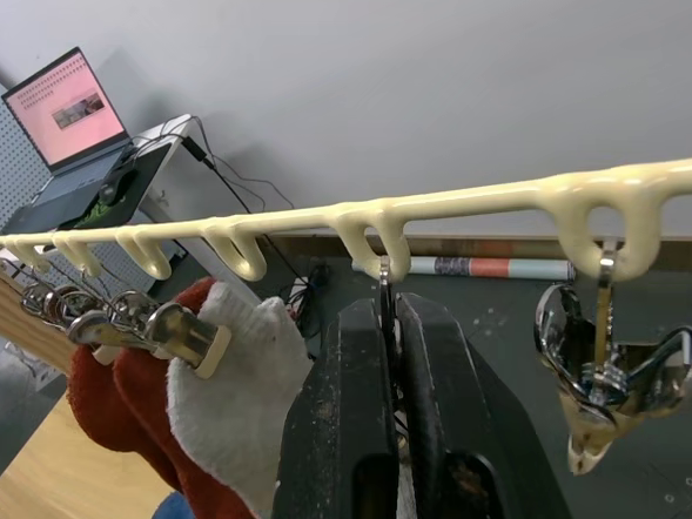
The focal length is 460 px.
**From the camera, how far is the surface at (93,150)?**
It's roughly 1203 mm from the lens.

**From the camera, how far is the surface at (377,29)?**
It's roughly 866 mm from the lens.

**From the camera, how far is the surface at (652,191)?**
It's roughly 69 mm from the lens.

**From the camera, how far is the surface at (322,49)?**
It's roughly 943 mm from the lens.

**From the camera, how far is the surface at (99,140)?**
It's roughly 1177 mm from the lens.

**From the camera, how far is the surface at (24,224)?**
It's roughly 1140 mm from the lens.

